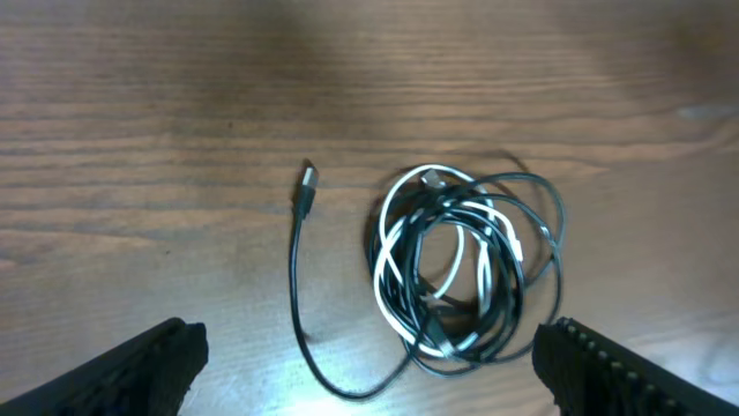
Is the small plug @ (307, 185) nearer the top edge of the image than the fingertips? Yes.
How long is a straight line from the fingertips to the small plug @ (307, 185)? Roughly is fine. 17 cm.
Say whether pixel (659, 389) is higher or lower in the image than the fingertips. Lower.
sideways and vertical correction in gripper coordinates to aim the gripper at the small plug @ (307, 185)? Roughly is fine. 4 cm left; 3 cm down.
